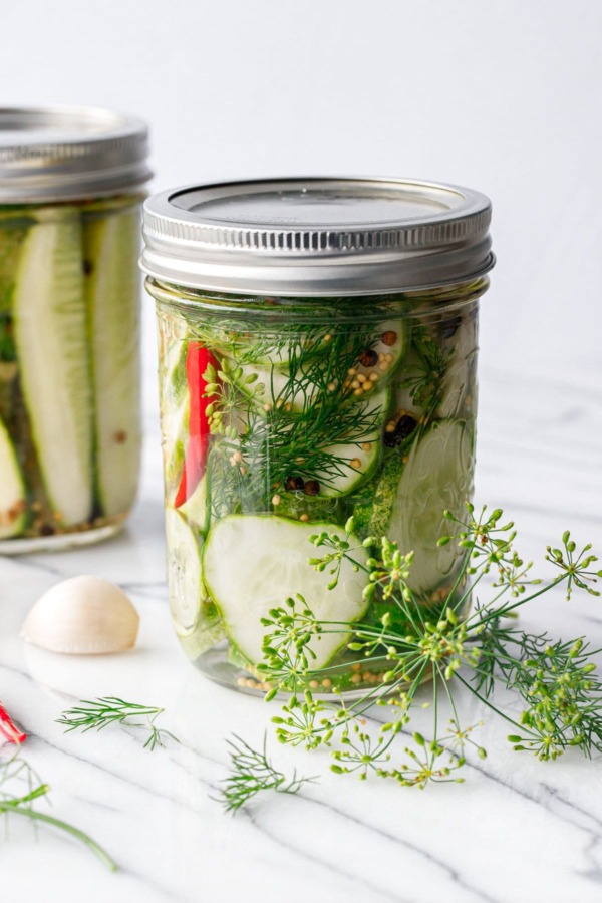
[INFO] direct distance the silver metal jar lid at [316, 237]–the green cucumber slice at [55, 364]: 6.3 inches
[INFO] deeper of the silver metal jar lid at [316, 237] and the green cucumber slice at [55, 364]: the green cucumber slice
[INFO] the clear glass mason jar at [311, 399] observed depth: 18.7 inches
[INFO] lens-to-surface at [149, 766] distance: 19.2 inches
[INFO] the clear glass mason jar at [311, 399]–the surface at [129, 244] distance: 6.1 inches
